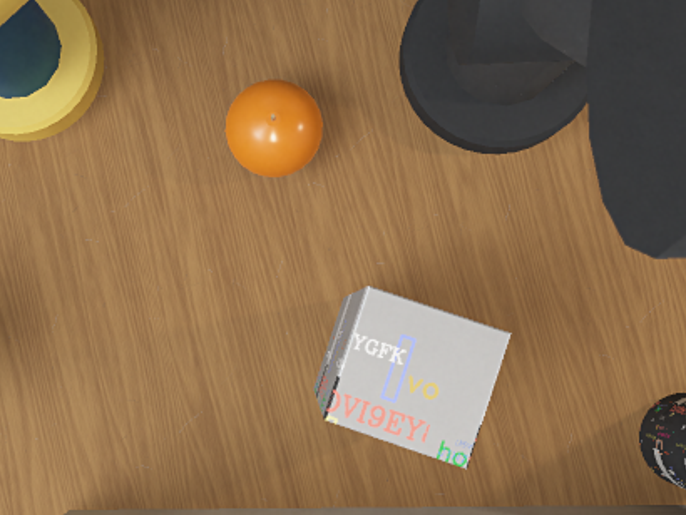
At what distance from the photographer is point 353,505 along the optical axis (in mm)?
698

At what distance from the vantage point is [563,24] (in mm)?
412

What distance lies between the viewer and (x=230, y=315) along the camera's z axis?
2.304 feet

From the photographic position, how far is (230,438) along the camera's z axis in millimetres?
696

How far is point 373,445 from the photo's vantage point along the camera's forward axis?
70.2 centimetres
